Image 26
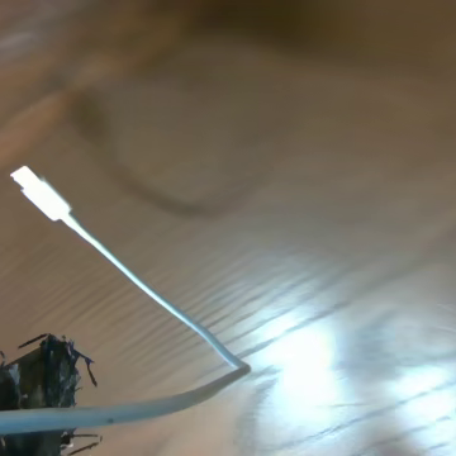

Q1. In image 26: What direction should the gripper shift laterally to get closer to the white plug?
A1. left

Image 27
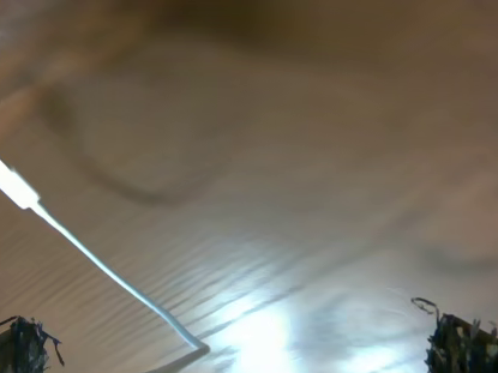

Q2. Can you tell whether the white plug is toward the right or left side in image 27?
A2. left

